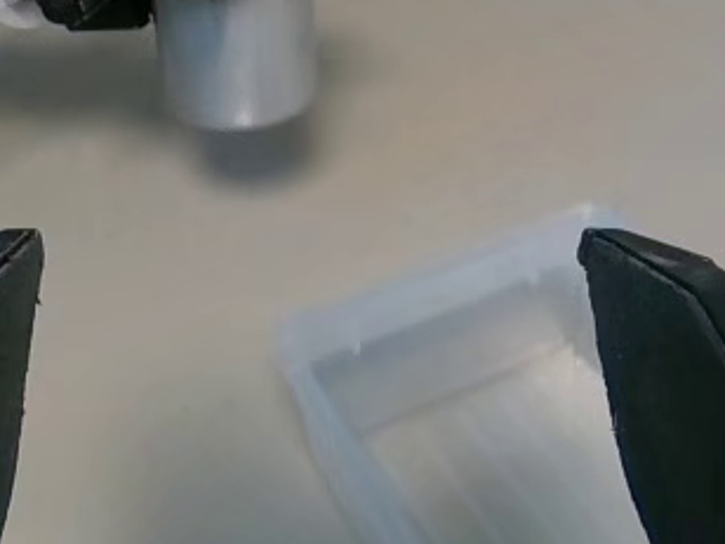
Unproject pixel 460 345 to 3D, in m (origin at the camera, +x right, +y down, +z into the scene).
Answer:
(0.027, 0.020, 0.274)

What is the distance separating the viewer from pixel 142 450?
0.268 m

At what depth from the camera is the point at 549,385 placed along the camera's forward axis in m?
0.272

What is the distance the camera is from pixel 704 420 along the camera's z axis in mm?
98

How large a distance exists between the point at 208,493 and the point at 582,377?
0.360ft

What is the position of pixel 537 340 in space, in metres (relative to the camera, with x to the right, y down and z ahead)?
(0.050, 0.019, 0.282)

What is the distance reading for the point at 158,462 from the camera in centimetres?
26.5

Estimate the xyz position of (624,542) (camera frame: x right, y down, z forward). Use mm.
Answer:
(61, 63, 233)

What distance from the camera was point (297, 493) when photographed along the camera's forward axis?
255 mm

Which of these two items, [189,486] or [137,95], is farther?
[137,95]

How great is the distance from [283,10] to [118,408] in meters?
0.135

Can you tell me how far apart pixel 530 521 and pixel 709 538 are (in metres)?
0.146

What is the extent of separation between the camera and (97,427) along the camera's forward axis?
0.276 meters

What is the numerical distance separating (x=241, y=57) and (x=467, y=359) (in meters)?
0.118

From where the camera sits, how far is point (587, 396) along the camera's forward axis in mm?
269

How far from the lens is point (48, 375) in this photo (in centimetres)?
29.3

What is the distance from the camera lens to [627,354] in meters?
0.116

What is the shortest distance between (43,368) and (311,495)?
103 mm

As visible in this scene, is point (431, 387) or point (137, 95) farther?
point (137, 95)
